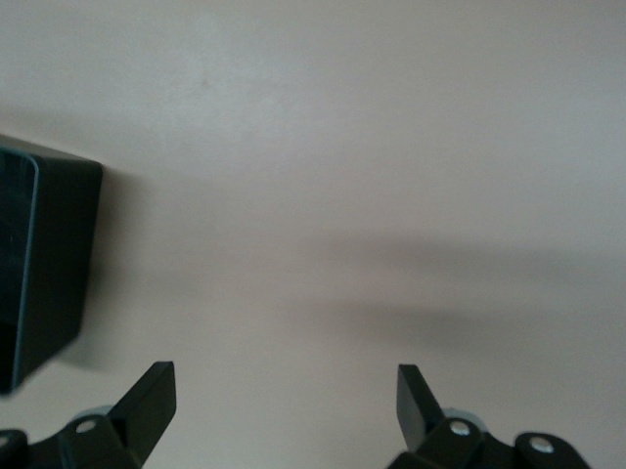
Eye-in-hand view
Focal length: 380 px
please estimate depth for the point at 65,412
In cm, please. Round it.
The point at 65,412 sits about 47 cm away.

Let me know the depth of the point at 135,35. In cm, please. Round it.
Roughly 39 cm.

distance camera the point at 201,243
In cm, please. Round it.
The depth is 42 cm.

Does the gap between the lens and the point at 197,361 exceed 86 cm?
no

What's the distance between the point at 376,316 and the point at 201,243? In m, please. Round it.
Roughly 0.21 m in a straight line.

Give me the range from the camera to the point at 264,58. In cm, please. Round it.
The depth is 38 cm.

